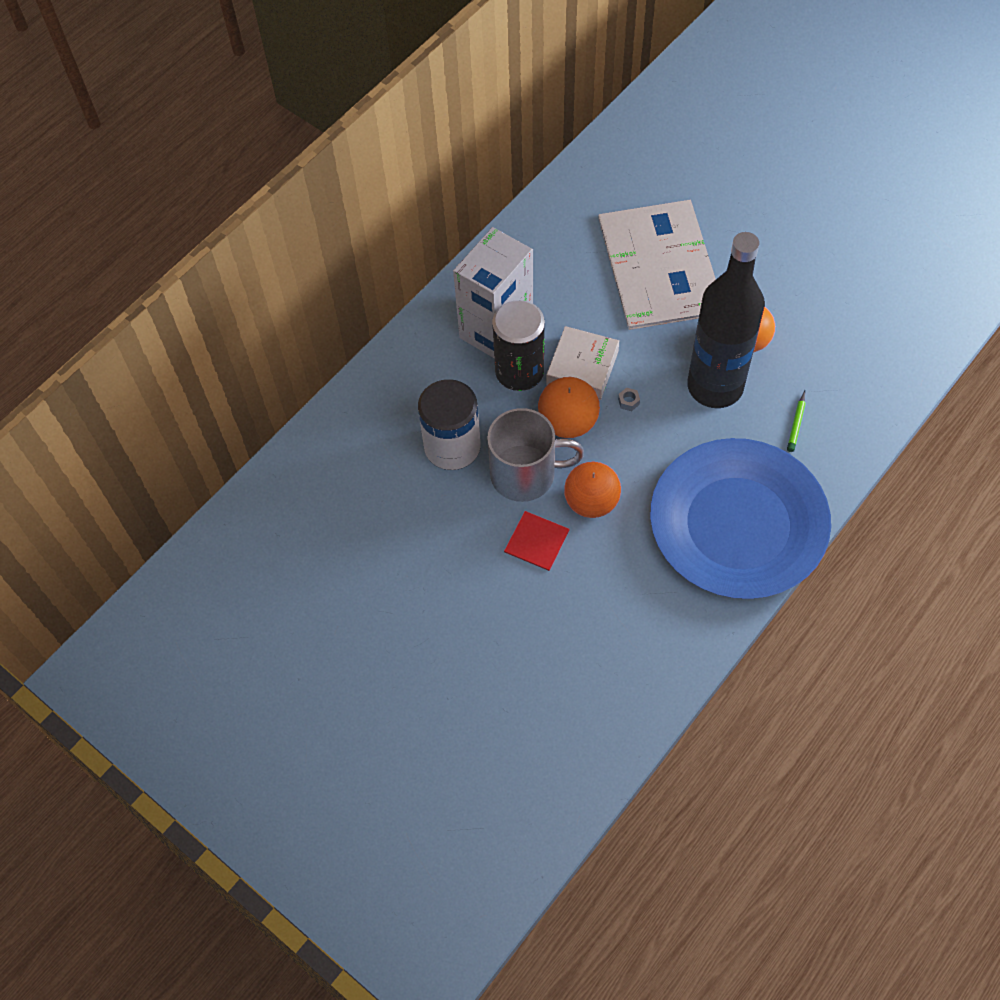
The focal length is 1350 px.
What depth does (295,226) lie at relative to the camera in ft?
6.16

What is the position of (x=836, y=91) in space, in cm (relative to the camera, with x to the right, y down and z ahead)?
(50.8, -61.6, 203.7)

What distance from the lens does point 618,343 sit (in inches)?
71.19

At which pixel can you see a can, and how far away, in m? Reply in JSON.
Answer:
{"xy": [449, 424], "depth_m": 1.659}

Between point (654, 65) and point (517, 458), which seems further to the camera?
point (654, 65)

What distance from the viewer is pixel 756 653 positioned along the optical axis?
2.45 m

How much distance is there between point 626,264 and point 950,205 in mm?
479

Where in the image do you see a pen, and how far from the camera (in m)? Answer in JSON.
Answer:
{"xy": [796, 424], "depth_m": 1.761}

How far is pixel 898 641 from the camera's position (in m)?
2.45

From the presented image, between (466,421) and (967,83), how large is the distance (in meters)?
0.99

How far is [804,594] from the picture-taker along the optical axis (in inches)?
98.41

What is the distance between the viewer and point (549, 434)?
1694mm

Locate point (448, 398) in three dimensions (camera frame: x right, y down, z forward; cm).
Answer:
(-6.4, -12.6, 167.6)

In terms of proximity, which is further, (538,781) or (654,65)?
(654,65)

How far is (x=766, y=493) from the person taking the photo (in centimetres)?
172.2

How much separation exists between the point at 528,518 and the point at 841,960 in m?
1.02

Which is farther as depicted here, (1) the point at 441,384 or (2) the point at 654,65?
(2) the point at 654,65

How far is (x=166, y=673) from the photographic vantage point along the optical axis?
1636mm

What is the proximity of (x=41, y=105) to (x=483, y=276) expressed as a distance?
185.3cm
